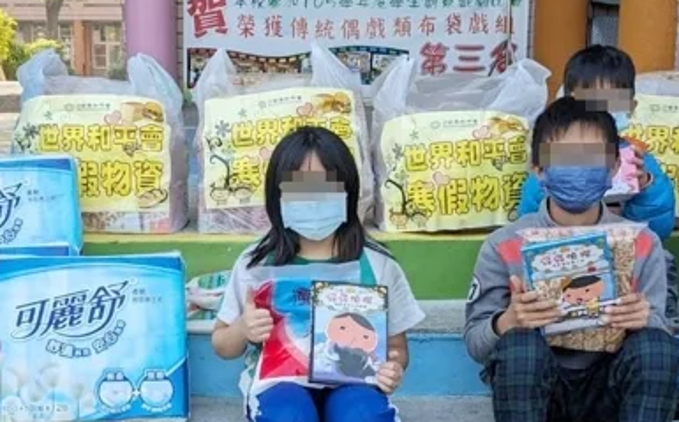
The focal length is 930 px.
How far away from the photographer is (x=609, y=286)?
2301 millimetres

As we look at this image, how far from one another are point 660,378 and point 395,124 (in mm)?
1247

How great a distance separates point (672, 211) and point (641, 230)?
2.14 ft

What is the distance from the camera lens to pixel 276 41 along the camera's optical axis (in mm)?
7694

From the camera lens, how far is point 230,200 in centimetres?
321

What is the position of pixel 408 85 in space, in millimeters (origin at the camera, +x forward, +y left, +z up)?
(3426, -248, 459)

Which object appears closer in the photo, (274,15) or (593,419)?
(593,419)

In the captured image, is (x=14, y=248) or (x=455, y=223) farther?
(x=455, y=223)

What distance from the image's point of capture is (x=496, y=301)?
2493 mm

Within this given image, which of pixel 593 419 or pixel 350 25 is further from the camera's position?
pixel 350 25

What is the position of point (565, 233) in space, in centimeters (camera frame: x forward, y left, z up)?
(228, -53, -5)

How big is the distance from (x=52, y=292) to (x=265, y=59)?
540 cm

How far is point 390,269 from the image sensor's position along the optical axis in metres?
2.44

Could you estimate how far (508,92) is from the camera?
3.36 m

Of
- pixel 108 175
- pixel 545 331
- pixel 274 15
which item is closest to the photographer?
pixel 545 331

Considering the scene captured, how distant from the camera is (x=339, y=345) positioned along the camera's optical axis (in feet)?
7.39

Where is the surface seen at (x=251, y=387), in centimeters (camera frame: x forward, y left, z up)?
(237, 22, -44)

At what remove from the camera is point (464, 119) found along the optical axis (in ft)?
10.4

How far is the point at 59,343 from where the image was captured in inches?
98.7

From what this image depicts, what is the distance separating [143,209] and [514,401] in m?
1.47

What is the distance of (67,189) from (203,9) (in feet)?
16.3

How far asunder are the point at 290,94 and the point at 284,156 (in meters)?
0.93

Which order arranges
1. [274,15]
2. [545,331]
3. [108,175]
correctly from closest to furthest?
[545,331] < [108,175] < [274,15]
